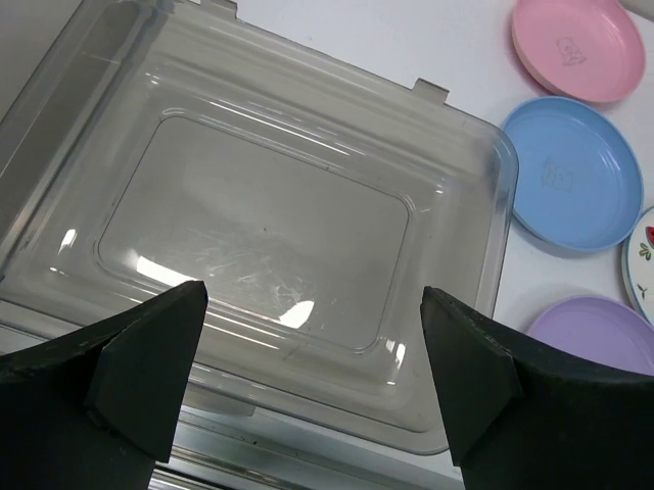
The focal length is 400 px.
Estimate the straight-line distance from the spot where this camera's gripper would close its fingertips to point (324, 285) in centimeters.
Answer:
26.1

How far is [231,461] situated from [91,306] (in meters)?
0.192

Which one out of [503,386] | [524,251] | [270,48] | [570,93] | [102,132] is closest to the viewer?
[503,386]

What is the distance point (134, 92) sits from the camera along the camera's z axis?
424 millimetres

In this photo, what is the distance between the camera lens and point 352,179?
1.457 ft

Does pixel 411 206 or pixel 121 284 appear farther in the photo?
pixel 411 206

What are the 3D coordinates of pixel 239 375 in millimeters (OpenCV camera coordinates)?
(-79, 115, 365)

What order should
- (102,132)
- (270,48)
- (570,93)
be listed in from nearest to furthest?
1. (270,48)
2. (102,132)
3. (570,93)

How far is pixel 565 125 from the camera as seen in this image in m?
0.510

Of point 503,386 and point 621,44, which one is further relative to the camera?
point 621,44

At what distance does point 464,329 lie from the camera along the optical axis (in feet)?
0.336

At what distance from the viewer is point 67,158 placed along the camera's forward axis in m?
0.395

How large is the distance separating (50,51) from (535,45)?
0.570 m

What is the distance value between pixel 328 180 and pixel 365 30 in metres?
0.214

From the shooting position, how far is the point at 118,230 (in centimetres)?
38.7

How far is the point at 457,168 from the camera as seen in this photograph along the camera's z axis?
47.0 cm

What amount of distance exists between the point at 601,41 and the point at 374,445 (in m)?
0.624

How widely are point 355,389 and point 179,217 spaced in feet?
0.797

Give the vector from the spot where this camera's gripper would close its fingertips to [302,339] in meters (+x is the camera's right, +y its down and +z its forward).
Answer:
(-0.017, 0.072, 0.244)

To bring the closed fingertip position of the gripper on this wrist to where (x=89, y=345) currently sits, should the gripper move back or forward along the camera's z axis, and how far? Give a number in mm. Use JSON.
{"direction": "back", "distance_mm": 64}

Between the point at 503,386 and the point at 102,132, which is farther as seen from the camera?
the point at 102,132

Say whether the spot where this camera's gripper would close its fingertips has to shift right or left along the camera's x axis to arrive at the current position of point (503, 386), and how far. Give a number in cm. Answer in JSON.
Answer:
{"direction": "right", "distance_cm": 4.1}

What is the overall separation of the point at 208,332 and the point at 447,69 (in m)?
0.425

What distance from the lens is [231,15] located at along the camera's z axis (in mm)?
361

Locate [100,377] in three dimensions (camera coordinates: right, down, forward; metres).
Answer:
(-0.047, 0.027, 0.082)

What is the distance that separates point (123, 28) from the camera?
1.280 ft

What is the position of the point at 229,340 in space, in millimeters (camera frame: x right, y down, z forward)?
(-93, 87, 381)
